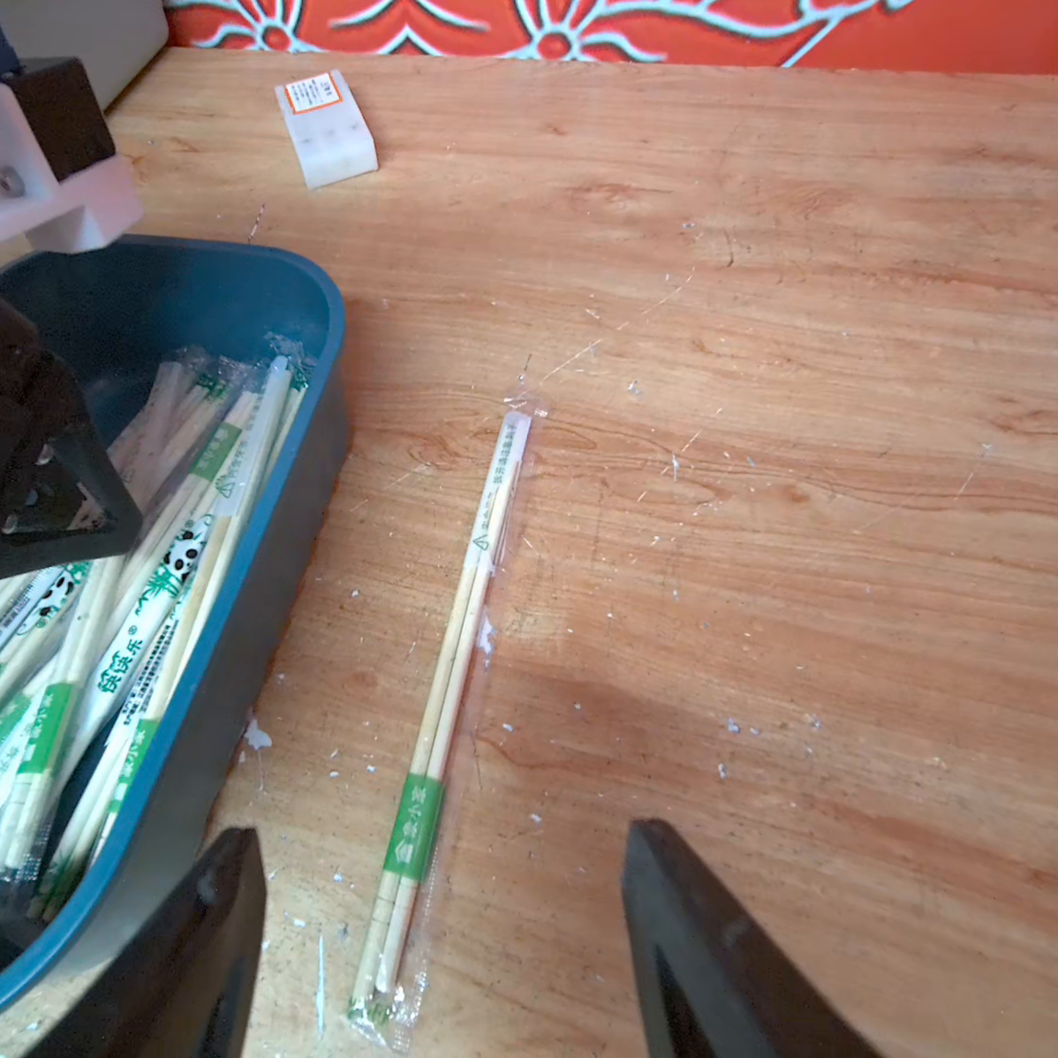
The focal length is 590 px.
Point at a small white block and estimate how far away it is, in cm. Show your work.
Location: (322, 116)
Opposite edges: (292, 140), (361, 117)
Size in pixels = √((361 − 292)² + (140 − 117)²) = 73 px
Physical size ≈ 4.7 cm
Depth = focal length × physical size / size in pixels = 590 × 4.7 / 73 = 38.0 cm
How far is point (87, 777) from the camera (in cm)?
20.5
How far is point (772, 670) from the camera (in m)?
0.21
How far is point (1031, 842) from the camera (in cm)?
17.6
